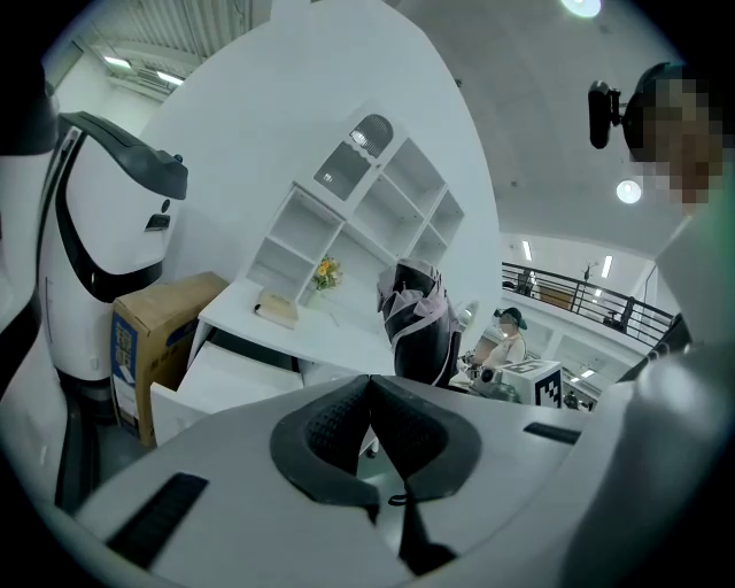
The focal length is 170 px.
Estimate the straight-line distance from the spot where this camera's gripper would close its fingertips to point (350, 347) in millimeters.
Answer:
764

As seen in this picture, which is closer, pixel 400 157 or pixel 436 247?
pixel 400 157

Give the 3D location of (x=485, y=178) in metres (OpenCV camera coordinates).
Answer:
(1.341, -1.316, 1.559)

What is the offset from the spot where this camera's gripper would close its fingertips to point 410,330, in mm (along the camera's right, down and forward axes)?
(34, -16, 58)

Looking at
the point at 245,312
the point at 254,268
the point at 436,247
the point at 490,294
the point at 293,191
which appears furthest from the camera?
the point at 490,294

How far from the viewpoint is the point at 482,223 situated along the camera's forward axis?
1.702m

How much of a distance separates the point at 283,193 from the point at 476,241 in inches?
74.84

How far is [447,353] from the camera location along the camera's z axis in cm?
17.2

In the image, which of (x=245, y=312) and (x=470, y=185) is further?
(x=470, y=185)

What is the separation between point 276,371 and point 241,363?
12.5cm

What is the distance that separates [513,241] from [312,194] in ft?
20.626

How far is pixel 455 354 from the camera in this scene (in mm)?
178

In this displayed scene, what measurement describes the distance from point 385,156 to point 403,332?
3.317 feet

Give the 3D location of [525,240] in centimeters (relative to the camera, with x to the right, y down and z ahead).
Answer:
(487.3, -162.6, 418.7)

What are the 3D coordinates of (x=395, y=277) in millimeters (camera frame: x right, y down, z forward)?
(28, -16, 180)

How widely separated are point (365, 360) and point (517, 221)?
6.130 metres

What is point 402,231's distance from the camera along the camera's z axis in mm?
1166

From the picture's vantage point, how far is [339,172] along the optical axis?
755 mm

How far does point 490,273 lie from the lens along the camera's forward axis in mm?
2053

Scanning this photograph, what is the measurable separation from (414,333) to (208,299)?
0.828m

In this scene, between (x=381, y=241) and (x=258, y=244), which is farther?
(x=381, y=241)

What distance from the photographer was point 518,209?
387.8 centimetres

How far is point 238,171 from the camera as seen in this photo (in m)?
0.725

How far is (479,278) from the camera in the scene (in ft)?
6.338

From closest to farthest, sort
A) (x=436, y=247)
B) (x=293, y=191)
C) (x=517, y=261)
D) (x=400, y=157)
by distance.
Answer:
(x=293, y=191) → (x=400, y=157) → (x=436, y=247) → (x=517, y=261)

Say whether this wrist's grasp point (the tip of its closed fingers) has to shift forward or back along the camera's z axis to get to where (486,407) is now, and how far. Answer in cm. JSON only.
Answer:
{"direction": "back", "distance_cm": 5.1}

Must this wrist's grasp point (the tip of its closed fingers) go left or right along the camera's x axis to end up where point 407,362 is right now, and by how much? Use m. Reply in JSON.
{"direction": "right", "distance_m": 0.032}
